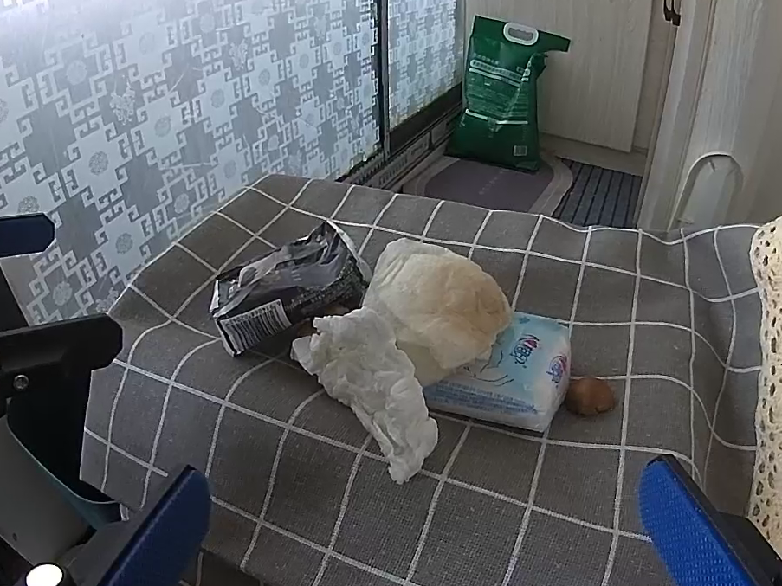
Give me the longest visible dimension of the black packet at pixel [315, 274]. Answer in meters. No need to be exact. 0.07
In this image, which is closer: the small brown nut at pixel [589, 396] or the green sack at pixel [498, 125]? small brown nut
In this picture, how far from the camera is the white tissue at pixel [353, 356]? Answer in meters. No need to be exact. 0.20
